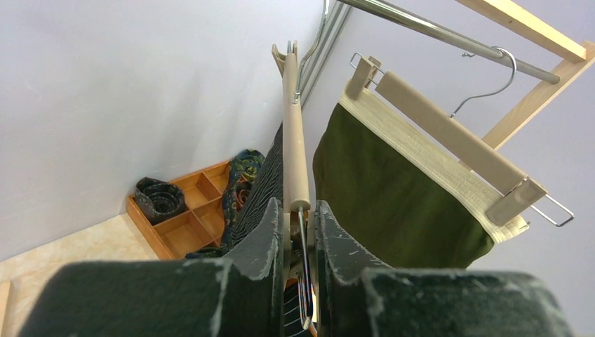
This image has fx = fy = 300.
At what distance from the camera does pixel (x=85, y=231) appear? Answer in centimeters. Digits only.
56.6
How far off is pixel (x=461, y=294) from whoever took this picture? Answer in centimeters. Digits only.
3.1
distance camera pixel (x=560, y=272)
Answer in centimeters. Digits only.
55.9
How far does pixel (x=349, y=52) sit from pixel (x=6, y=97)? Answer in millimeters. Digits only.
602
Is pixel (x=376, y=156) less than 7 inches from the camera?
No.
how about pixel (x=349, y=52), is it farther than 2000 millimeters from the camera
No.
